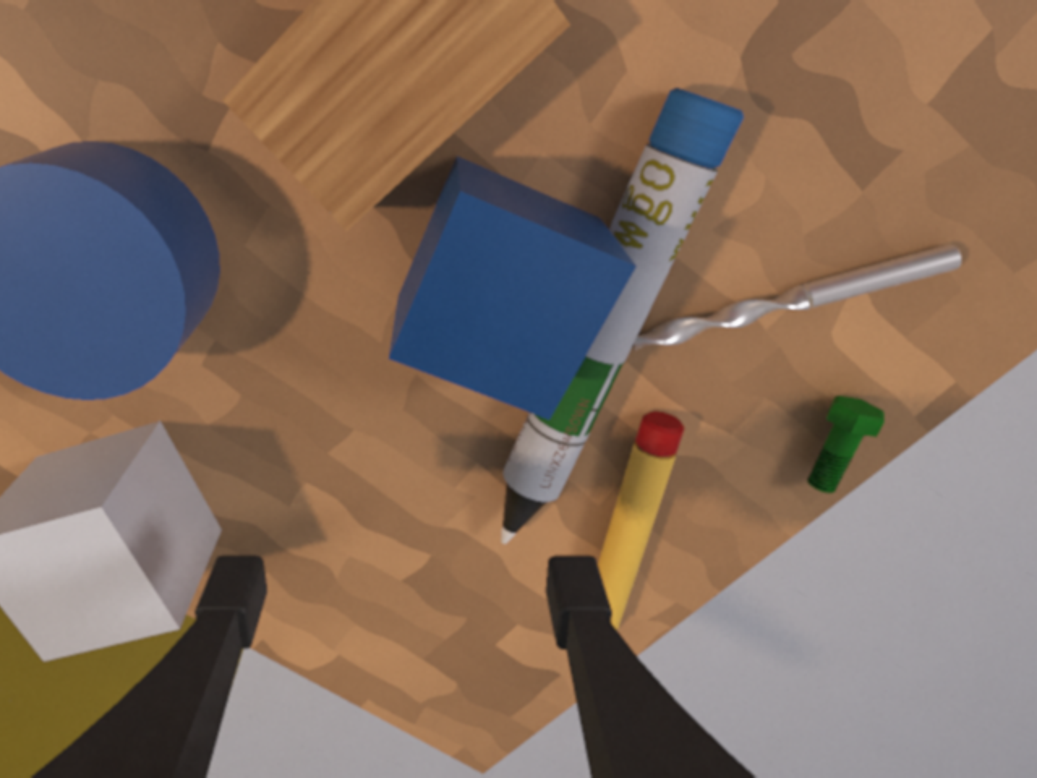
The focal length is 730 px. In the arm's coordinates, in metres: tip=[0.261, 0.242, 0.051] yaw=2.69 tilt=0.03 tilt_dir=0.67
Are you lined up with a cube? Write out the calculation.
Cube: pixel (506, 290)
Going straight down, the gripper lands at: (414, 439)
Error right in the picture ≈ 0.020 m
Error up in the picture ≈ 0.059 m
Picture right, in the arm's axes = (cos(yaw), sin(yaw)) = (cos(2.69), sin(2.69)) = (-0.900, 0.436)
Picture up, in the arm's axes = (-sin(yaw), cos(yaw)) = (-0.436, -0.900)
Move = error right * picture right + error up * picture up = 0.020 * (-0.900, 0.436) + 0.059 * (-0.436, -0.900) = (-0.044, -0.044) m
Goal = tip + move = (0.261, 0.242) + (-0.044, -0.044) = (0.217, 0.198) m
Length of the move = sqrt((-0.044)^2 + (-0.044)^2) = 0.062 m
Lined up (within 0.02 m)? 0.062 >= 0.02, so no
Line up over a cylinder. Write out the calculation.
Cylinder: pixel (76, 268)
Going straight down, the gripper lands at: (414, 439)
Error right in the picture ≈ -0.071 m
Error up in the picture ≈ 0.060 m
Picture right, in the arm's axes = (cos(yaw), sin(yaw)) = (cos(2.69), sin(2.69)) = (-0.900, 0.436)
Picture up, in the arm's axes = (-sin(yaw), cos(yaw)) = (-0.436, -0.900)
Move = error right * picture right + error up * picture up = -0.071 * (-0.900, 0.436) + 0.060 * (-0.436, -0.900) = (0.038, -0.085) m
Goal = tip + move = (0.261, 0.242) + (0.038, -0.085) = (0.299, 0.157) m
Length of the move = sqrt(0.038^2 + (-0.085)^2) = 0.093 m
Lined up before the move (within 0.02 m)? 0.093 >= 0.02, so no
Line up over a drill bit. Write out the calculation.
Drill bit: pixel (812, 294)
Going straight down, the gripper lands at: (414, 439)
Error right in the picture ≈ 0.100 m
Error up in the picture ≈ 0.046 m
Picture right, in the arm's axes = (cos(yaw), sin(yaw)) = (cos(2.69), sin(2.69)) = (-0.900, 0.436)
Picture up, in the arm's axes = (-sin(yaw), cos(yaw)) = (-0.436, -0.900)
Move = error right * picture right + error up * picture up = 0.100 * (-0.900, 0.436) + 0.046 * (-0.436, -0.900) = (-0.110, 0.002) m
Goal = tip + move = (0.261, 0.242) + (-0.110, 0.002) = (0.151, 0.244) m
Length of the move = sqrt((-0.110)^2 + 0.002^2) = 0.110 m
Lined up before the move (within 0.02 m)? 0.110 >= 0.02, so no
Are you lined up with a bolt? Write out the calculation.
Bolt: pixel (843, 440)
Going straight down, the gripper lands at: (414, 439)
Error right in the picture ≈ 0.116 m
Error up in the picture ≈ 0.006 m
Picture right, in the arm's axes = (cos(yaw), sin(yaw)) = (cos(2.69), sin(2.69)) = (-0.900, 0.436)
Picture up, in the arm's axes = (-sin(yaw), cos(yaw)) = (-0.436, -0.900)
Move = error right * picture right + error up * picture up = 0.116 * (-0.900, 0.436) + 0.006 * (-0.436, -0.900) = (-0.107, 0.045) m
Goal = tip + move = (0.261, 0.242) + (-0.107, 0.045) = (0.154, 0.287) m
Length of the move = sqrt((-0.107)^2 + 0.045^2) = 0.116 m
Lined up (within 0.02 m)? 0.116 >= 0.02, so no
